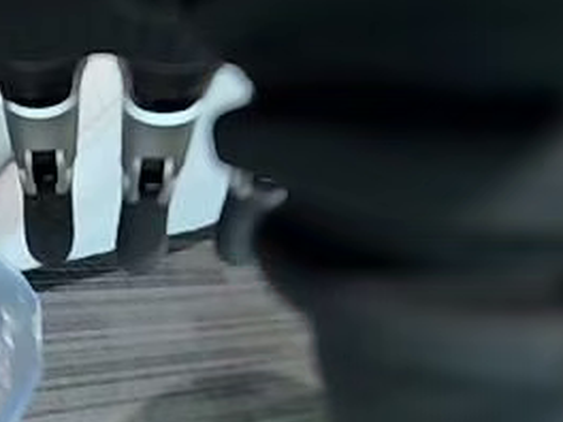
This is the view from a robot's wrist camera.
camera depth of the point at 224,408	78.8 cm
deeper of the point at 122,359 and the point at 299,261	the point at 122,359
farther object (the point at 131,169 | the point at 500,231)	the point at 131,169
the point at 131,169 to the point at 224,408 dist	67.6 cm
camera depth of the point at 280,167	7.4 cm
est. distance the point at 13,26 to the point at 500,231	6.6 cm
